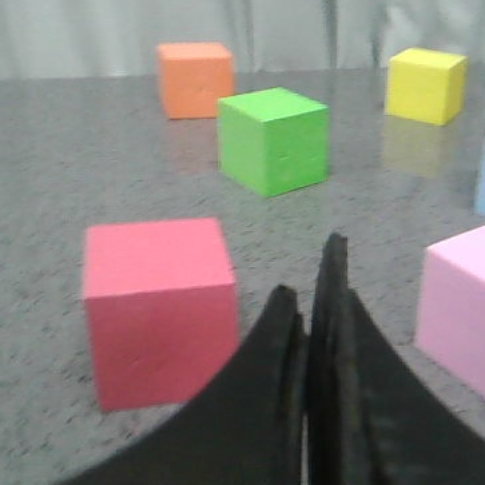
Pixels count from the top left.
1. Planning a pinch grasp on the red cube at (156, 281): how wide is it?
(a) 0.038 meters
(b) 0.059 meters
b
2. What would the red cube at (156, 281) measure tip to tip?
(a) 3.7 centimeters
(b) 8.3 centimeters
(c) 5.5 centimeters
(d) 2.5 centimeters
b
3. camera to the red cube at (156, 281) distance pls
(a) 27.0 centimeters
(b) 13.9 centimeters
a
